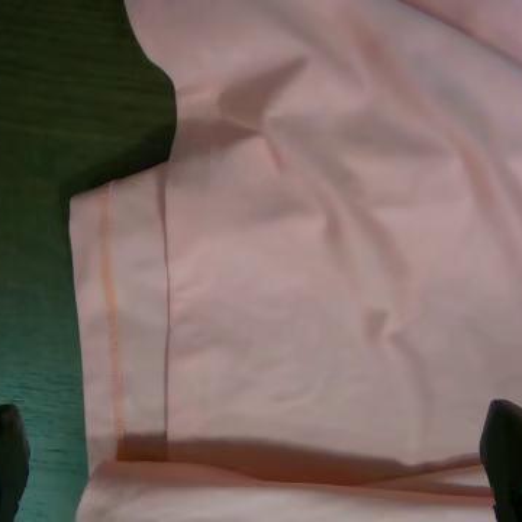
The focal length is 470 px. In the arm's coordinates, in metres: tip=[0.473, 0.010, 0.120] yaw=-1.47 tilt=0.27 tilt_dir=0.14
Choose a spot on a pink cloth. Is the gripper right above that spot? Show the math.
Pink cloth: pixel (412, 245)
Going straight down, the gripper lands at: (260, 282)
Offset right in the image ≈ 0.070 m
Offset up in the image ≈ 0.018 m
Image right, in the arm's axes = (cos(yaw), sin(yaw)) = (cos(-1.47), sin(-1.47)) = (0.101, -0.995)
Image up, in the arm's axes = (-sin(yaw), cos(yaw)) = (0.995, 0.101)
Move = offset right × image right + offset up × image up = 0.070 × (0.101, -0.995) + 0.018 × (0.995, 0.101) = (0.025, -0.068) m
New position = tip + move = (0.473, 0.010) + (0.025, -0.068) = (0.498, -0.058) m
Distance to move = √(0.025² + (-0.068)²) = 0.072 m
Lined up (within 0.02 m)? 0.072 ≥ 0.02, so no
